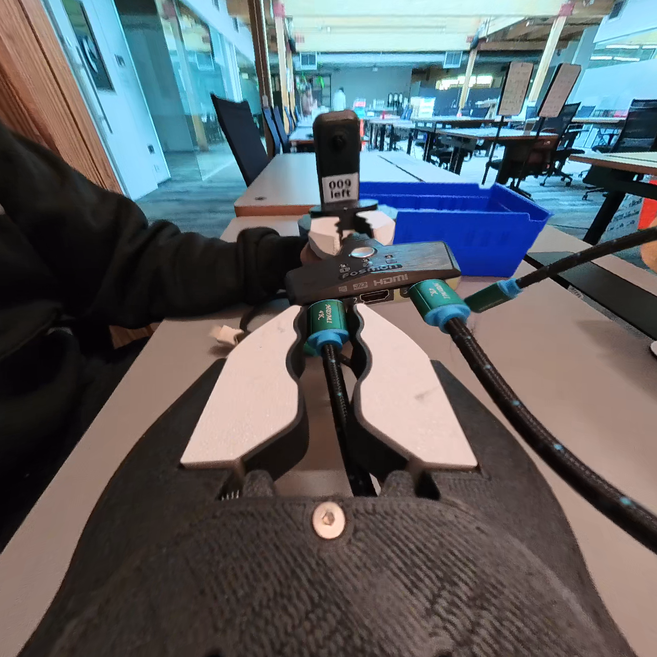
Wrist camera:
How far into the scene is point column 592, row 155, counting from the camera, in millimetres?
about 1684 millimetres
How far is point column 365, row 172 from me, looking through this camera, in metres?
about 1.13 metres
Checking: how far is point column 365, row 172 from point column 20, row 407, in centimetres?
about 121 centimetres
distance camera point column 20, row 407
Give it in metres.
about 0.25 metres
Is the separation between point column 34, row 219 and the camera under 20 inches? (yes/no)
yes
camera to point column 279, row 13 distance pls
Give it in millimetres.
about 4892 millimetres
